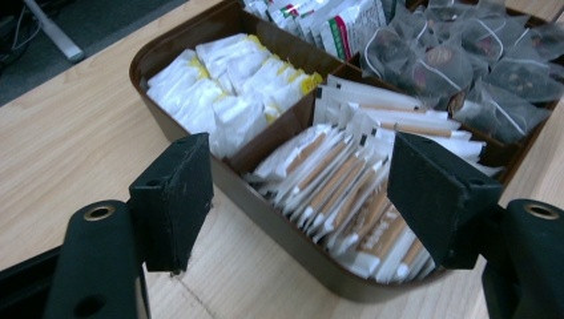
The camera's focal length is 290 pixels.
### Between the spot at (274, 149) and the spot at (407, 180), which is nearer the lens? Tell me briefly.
The spot at (407, 180).

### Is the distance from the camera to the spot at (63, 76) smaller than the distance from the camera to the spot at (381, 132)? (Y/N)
N

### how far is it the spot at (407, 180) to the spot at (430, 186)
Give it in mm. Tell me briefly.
The distance is about 12 mm.

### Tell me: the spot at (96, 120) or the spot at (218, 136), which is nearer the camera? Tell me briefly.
Pretty sure it's the spot at (218, 136).

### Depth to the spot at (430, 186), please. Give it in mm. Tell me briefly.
About 83 mm from the camera.

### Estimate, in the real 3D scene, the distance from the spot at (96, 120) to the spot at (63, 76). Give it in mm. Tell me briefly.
Roughly 89 mm.

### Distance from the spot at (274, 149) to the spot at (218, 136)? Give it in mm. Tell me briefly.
39 mm or so.

